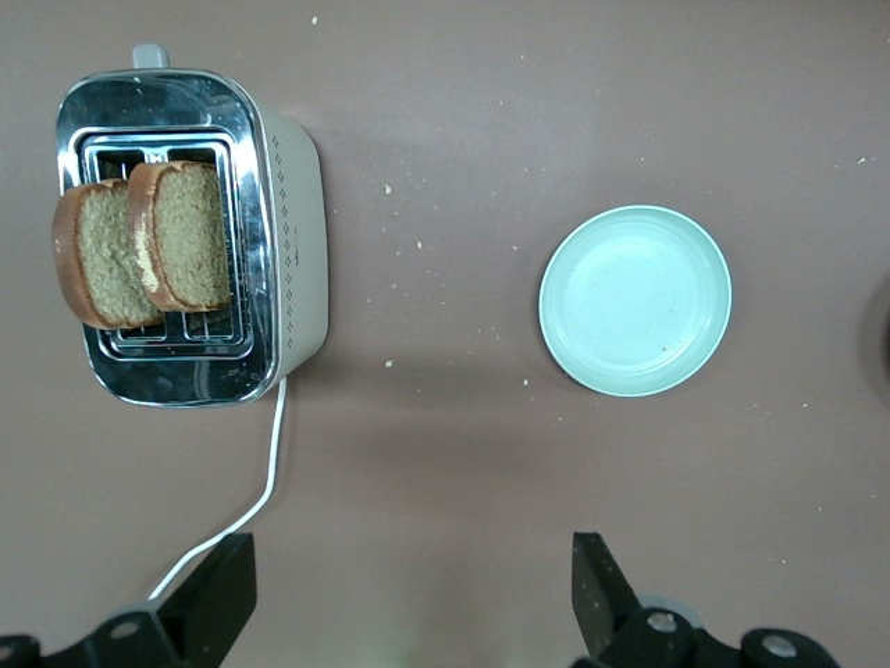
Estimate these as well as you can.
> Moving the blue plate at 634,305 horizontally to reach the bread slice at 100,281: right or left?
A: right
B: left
B
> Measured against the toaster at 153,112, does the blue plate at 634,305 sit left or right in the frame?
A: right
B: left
A
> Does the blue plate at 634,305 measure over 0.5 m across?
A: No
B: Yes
A
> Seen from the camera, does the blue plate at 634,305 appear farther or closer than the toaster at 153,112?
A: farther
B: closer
A
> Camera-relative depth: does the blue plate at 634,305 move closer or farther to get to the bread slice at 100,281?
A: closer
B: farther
A
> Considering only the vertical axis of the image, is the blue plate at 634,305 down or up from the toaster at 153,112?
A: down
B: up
A
